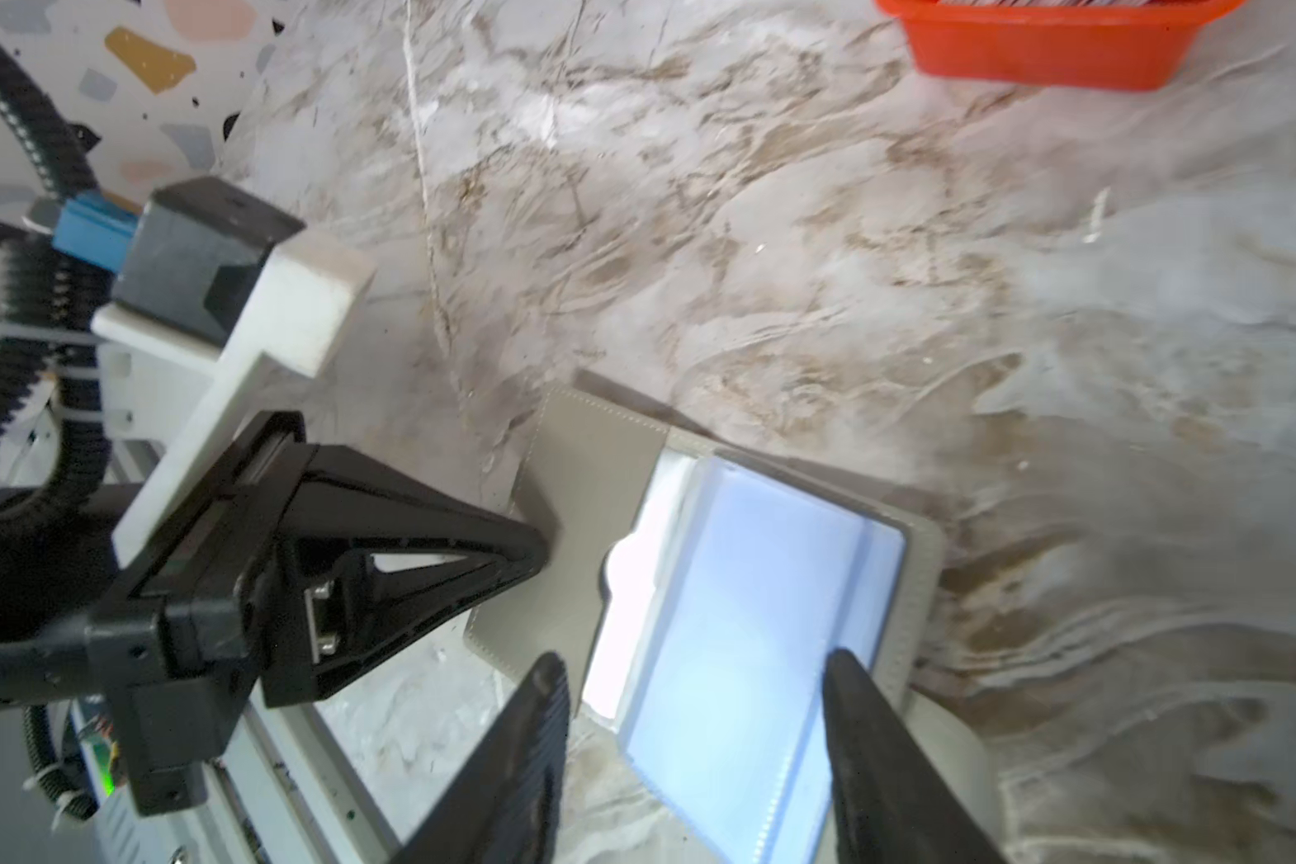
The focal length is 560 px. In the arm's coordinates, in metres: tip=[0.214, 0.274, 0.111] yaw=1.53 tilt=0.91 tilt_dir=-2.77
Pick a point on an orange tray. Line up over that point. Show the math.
Orange tray: pixel (1073, 47)
Where the gripper would land: (814, 637)
Error right in the picture ≈ 0.094 m
Error up in the picture ≈ 0.156 m
Picture right, in the arm's axes = (cos(yaw), sin(yaw)) = (cos(1.53), sin(1.53)) = (0.041, 0.999)
Picture up, in the arm's axes = (-sin(yaw), cos(yaw)) = (-0.999, 0.041)
Move = error right × picture right + error up × picture up = 0.094 × (0.041, 0.999) + 0.156 × (-0.999, 0.041) = (-0.152, 0.100) m
Goal = tip + move = (0.214, 0.274) + (-0.152, 0.100) = (0.062, 0.374) m
Length of the move = √((-0.152)² + 0.100²) = 0.182 m
Lined up before moving (within 0.02 m)? 0.182 ≥ 0.02, so no
